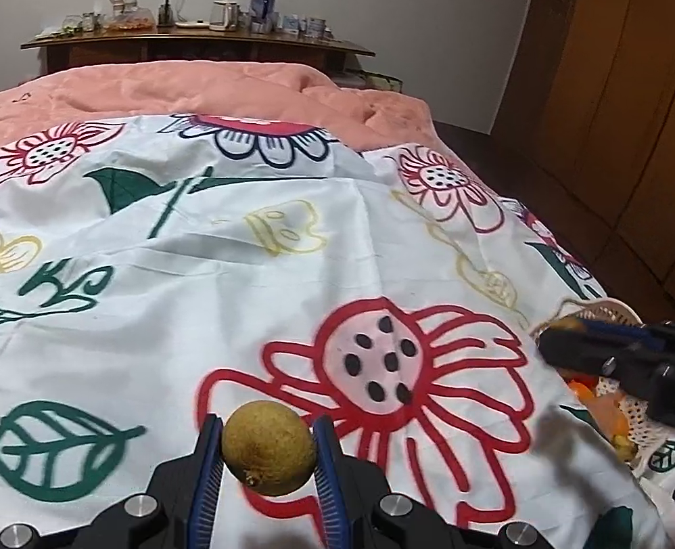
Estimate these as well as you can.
Operator: What is the depth value of the wooden desk at (195,43)? In cm, please. Tell me briefly.
Robot: The depth is 201.5cm.
Operator: What is the depth value of the round yellow-green fruit at (268,447)? In cm, please. Tell me briefly.
Robot: The depth is 10.1cm.
Operator: What is the depth value of the pink quilt at (202,91)? In cm, please. Tell me briefly.
Robot: The depth is 77.4cm.
Operator: What is the depth value of the surface at (183,242)? In cm, please. Tell me briefly.
Robot: The depth is 25.5cm.
